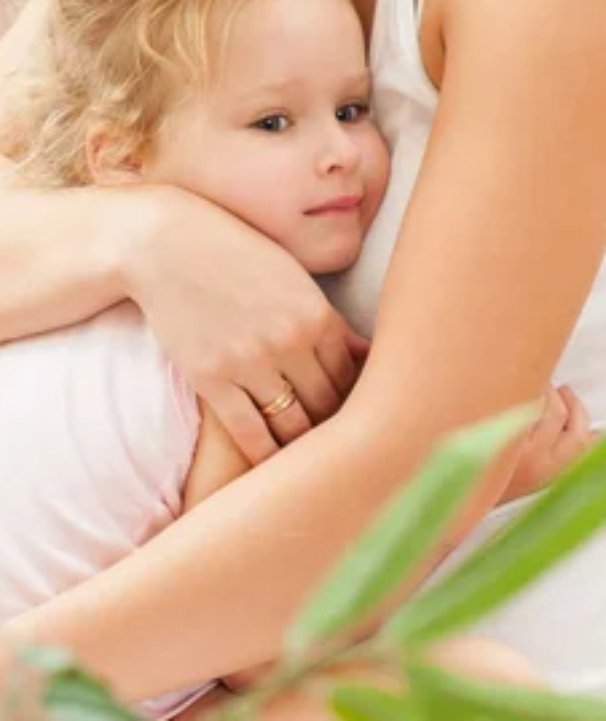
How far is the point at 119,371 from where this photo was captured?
1415 mm

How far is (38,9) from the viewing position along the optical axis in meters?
1.63

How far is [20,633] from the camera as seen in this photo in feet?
4.09

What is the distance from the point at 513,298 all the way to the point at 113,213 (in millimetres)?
313

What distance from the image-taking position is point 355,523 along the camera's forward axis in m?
1.25

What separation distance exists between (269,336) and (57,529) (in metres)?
0.20

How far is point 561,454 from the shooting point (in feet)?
4.34

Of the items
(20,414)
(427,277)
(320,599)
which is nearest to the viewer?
(320,599)

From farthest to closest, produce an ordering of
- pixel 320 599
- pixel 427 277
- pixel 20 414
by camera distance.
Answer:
1. pixel 20 414
2. pixel 427 277
3. pixel 320 599

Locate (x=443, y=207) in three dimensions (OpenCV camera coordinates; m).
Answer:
(0.07, -0.08, 1.21)

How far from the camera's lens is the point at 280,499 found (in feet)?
4.06

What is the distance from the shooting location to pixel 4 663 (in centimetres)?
120

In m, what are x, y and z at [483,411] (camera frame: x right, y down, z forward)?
(0.10, 0.03, 1.23)

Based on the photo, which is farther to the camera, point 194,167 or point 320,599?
point 194,167

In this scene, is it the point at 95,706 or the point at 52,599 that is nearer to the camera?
the point at 95,706

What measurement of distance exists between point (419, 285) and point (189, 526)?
19 cm

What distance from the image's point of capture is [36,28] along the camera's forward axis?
5.31 feet

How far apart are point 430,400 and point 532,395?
57mm

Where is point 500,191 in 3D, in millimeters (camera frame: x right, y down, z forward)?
(104, -89, 1201)

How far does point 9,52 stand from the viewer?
1.65m

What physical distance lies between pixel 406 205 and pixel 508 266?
0.13 meters

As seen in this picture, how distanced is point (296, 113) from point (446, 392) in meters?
0.27
